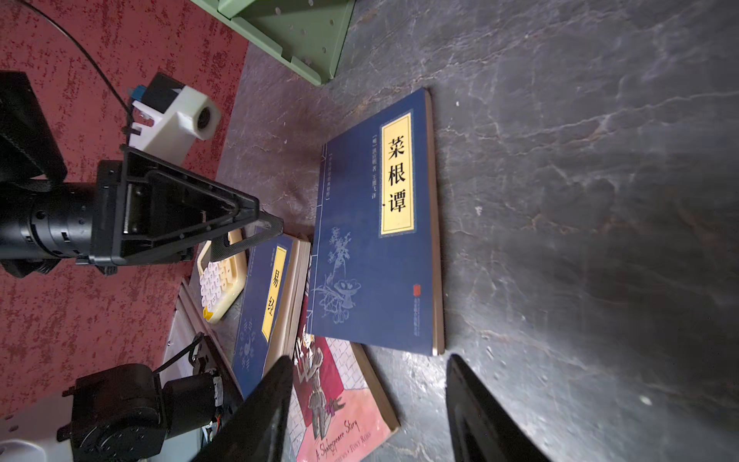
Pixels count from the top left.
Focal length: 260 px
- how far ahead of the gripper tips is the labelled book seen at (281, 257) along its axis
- 0.175 m
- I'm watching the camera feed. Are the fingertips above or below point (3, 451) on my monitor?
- above
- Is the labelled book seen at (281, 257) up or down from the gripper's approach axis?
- down
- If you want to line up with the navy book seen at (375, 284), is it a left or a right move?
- right
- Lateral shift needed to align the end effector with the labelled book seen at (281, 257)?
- 0.088 m left
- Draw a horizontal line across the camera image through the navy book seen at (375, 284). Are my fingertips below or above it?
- below
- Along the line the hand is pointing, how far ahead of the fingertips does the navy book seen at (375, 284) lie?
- 0.097 m
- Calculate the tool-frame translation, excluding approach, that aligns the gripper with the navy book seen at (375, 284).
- 0.010 m right and 0.041 m down
